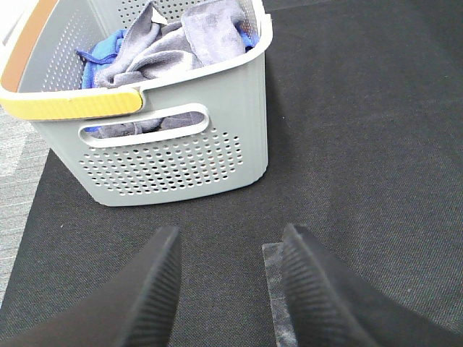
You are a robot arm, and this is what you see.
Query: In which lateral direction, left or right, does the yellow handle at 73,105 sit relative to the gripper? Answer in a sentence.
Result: With the gripper as reference, the yellow handle at 73,105 sits to the left.
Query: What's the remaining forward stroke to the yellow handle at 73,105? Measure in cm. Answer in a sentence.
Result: The remaining forward travel before the fingers are even with the yellow handle at 73,105 is 18.7 centimetres.
